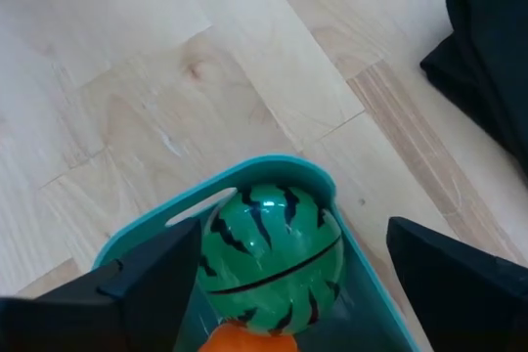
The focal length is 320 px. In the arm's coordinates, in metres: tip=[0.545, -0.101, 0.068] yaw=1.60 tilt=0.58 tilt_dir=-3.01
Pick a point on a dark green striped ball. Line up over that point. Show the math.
Dark green striped ball: at (271, 256)
Spot straight below the gripper: (297, 234)
Error right in the picture ≈ -0.008 m
Error up in the picture ≈ -0.007 m
Picture right, in the arm's axes = (cos(yaw), sin(yaw)) = (cos(1.60), sin(1.60)) = (-0.029, 1.000)
Picture up, in the arm's axes = (-sin(yaw), cos(yaw)) = (-1.000, -0.029)
Move = error right × picture right + error up × picture up = -0.008 × (-0.029, 1.000) + (-0.007) × (-1.000, -0.029) = (0.007, -0.008) m
Target = tip + move = (0.545, -0.101) + (0.007, -0.008) = (0.552, -0.109) m
Length of the move = √(0.007² + (-0.008)²) = 0.011 m
Lined up already (within 0.02 m)? 0.011 < 0.02, so yes
